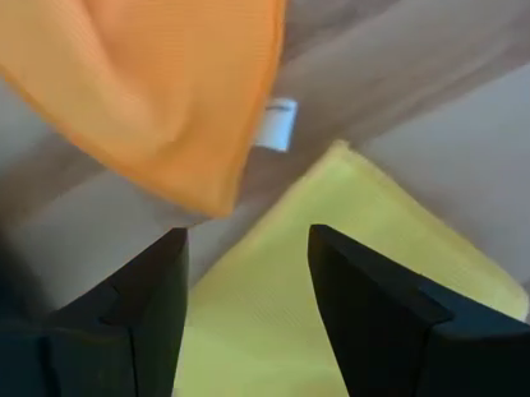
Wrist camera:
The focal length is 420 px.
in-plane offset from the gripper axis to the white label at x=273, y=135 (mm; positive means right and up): (16, 13)
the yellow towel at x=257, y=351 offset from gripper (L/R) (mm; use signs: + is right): 12
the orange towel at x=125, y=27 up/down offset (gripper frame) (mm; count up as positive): 54
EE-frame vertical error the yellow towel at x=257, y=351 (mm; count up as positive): -86
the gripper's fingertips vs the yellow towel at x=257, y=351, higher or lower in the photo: higher
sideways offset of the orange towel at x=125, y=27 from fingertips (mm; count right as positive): -42
